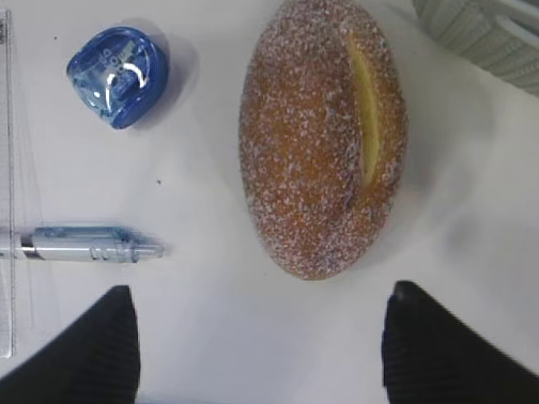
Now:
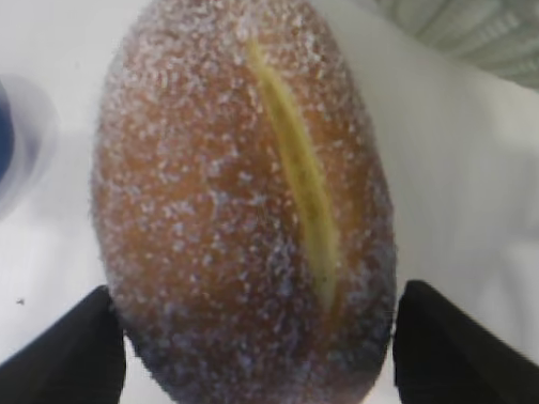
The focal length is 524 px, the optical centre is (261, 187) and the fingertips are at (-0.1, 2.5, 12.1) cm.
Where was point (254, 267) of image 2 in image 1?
[340, 151]
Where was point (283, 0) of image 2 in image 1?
[365, 17]
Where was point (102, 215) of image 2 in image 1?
[257, 112]
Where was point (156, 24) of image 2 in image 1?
[297, 15]
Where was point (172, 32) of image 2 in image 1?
[308, 22]
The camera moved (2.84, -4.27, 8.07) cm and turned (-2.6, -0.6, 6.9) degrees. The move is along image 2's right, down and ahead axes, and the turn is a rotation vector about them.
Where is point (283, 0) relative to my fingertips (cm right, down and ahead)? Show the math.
Same point in image 1: (365, 17)
Lens distortion: small
Corrected for the turn = (365, 17) rotated by (2.6, 0.6, -6.9) degrees = (349, -22)
Disparity in x = 349 − 283 = 66 px
Pixels from centre = 349 − 261 = 88 px
Depth = (focal length × move right − pixels from centre × move ahead) ÷ disparity = (524 × 2.84 − 88 × 8.07) ÷ 66 = (1488.16 − 710.16) ÷ 66 = 778 ÷ 66 = 11.8 cm
Right of the camera = (x − centre x) × depth ÷ focal length = (283 − 261) × 11.8 ÷ 524 = 0.5 cm
Down from the camera = (y − centre y) × depth ÷ focal length = (0 − 187) × 11.8 ÷ 524 = -4.2 cm
From the fingertips = (right, down, depth) − fingertips = (0.5, -4.2, 11.8) − (-0.1, 2.5, 12.1) = (0.6, -6.7, -0.3) cm
Between the fingers? no
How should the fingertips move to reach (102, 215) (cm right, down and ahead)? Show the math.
Same point in image 1: (257, 112)
Lens distortion: small
Corrected for the turn = (257, 112) rotated by (2.6, 0.6, -6.9) degrees = (252, 88)
Disparity in x = 252 − 102 = 150 px
Pixels from centre = 252 − 261 = -9 px
Depth = (focal length × move right − pixels from centre × move ahead) ÷ disparity = (524 × 2.84 − (-9) × 8.07) ÷ 150 = (1488.16 − (-72.63)) ÷ 150 = 1560.79 ÷ 150 = 10.4 cm
Right of the camera = (x − centre x) × depth ÷ focal length = (102 − 261) × 10.4 ÷ 524 = -3.2 cm
Down from the camera = (y − centre y) × depth ÷ focal length = (215 − 187) × 10.4 ÷ 524 = 0.6 cm
From the fingertips = (right, down, depth) − fingertips = (-3.2, 0.6, 10.4) − (-0.1, 2.5, 12.1) = (-3.1, -1.9, -1.7) cm
Between the fingers? no
